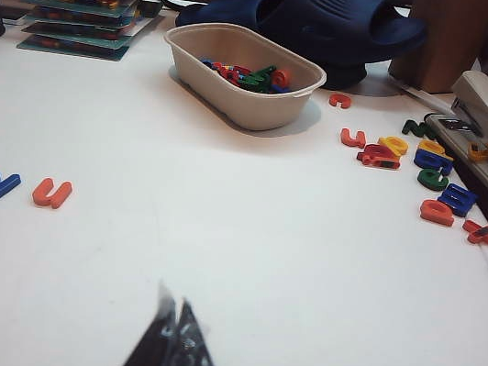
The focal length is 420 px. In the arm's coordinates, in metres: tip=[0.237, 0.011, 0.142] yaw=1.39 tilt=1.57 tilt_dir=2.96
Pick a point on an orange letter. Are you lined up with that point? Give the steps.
Orange letter: pixel (56, 196)
Spot straight below the gripper: below the image
Error right in the image ≈ -0.100 m
Error up in the image ≈ 0.172 m
Image right, in the arm's axes = (cos(yaw), sin(yaw)) = (cos(1.39), sin(1.39)) = (0.180, 0.984)
Image up, in the arm's axes = (-sin(yaw), cos(yaw)) = (-0.984, 0.180)
Move = error right × image right + error up × image up = -0.100 × (0.180, 0.984) + 0.172 × (-0.984, 0.180) = (-0.187, -0.067) m
Target = tip + move = (0.237, 0.011) + (-0.187, -0.067) = (0.050, -0.056) m
Distance to move = √((-0.187)² + (-0.067)²) = 0.199 m
Lined up (within 0.02 m)? 0.199 ≥ 0.02, so no
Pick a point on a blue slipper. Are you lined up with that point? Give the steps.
Blue slipper: pixel (339, 12)
Spot straight below the gripper: below the image
Error right in the image ≈ 0.139 m
Error up in the image ≈ 0.414 m
Image right, in the arm's axes = (cos(yaw), sin(yaw)) = (cos(1.39), sin(1.39)) = (0.180, 0.984)
Image up, in the arm's axes = (-sin(yaw), cos(yaw)) = (-0.984, 0.180)
Move = error right × image right + error up × image up = 0.139 × (0.180, 0.984) + 0.414 × (-0.984, 0.180) = (-0.382, 0.211) m
Target = tip + move = (0.237, 0.011) + (-0.382, 0.211) = (-0.145, 0.222) m
Distance to move = √((-0.382)² + 0.211²) = 0.436 m
Lined up (within 0.02 m)? 0.436 ≥ 0.02, so no
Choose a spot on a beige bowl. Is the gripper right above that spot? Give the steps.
Beige bowl: pixel (193, 68)
Spot straight below the gripper: below the image
Error right in the image ≈ -0.016 m
Error up in the image ≈ 0.345 m
Image right, in the arm's axes = (cos(yaw), sin(yaw)) = (cos(1.39), sin(1.39)) = (0.180, 0.984)
Image up, in the arm's axes = (-sin(yaw), cos(yaw)) = (-0.984, 0.180)
Move = error right × image right + error up × image up = -0.016 × (0.180, 0.984) + 0.345 × (-0.984, 0.180) = (-0.342, 0.046) m
Target = tip + move = (0.237, 0.011) + (-0.342, 0.046) = (-0.105, 0.057) m
Distance to move = √((-0.342)² + 0.046²) = 0.345 m
Lined up (within 0.02 m)? 0.345 ≥ 0.02, so no
